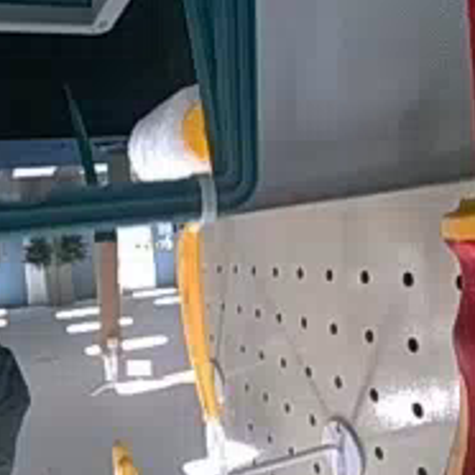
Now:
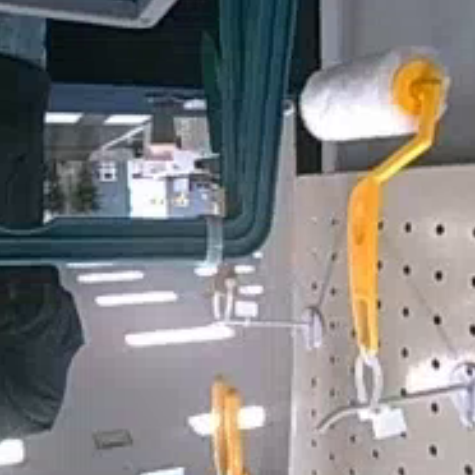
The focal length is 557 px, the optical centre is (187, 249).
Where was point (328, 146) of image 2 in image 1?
hidden
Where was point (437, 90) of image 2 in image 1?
hidden
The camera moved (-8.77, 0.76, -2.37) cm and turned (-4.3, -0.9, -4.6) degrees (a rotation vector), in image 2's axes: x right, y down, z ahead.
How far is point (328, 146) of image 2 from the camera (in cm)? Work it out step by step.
Same point in image 1: hidden, so can't triangulate
Depth: about 51.2 cm
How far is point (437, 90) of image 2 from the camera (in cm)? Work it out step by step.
Same point in image 1: hidden, so can't triangulate
Depth: about 24.6 cm
